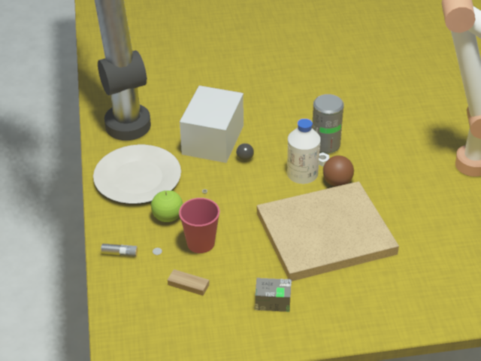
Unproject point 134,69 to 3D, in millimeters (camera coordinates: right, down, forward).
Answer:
(-229, -239, 2023)

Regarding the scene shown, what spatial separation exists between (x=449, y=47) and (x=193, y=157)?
76.0 cm

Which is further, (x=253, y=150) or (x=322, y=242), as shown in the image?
(x=253, y=150)

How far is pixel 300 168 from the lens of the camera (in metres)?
1.983

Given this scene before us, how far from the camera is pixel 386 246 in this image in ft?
6.033

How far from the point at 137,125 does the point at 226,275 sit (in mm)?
467

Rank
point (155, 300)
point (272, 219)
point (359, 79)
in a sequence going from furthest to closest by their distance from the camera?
point (359, 79)
point (272, 219)
point (155, 300)

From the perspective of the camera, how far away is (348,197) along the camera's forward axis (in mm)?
1942

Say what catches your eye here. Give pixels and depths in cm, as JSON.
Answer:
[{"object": "can", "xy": [328, 122], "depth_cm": 201.7}, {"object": "box", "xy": [326, 231], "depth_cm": 187.1}]

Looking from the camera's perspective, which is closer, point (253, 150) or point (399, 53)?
point (253, 150)

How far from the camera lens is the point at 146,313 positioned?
1751mm

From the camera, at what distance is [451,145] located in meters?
2.101

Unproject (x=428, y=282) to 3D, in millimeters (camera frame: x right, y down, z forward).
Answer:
(360, 196, 1803)

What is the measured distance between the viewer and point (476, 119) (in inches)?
75.73

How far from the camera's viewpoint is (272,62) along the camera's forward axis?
2342mm

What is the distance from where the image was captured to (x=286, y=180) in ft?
6.631

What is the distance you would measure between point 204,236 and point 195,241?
2.4 cm

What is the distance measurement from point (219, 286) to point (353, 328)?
27.0cm
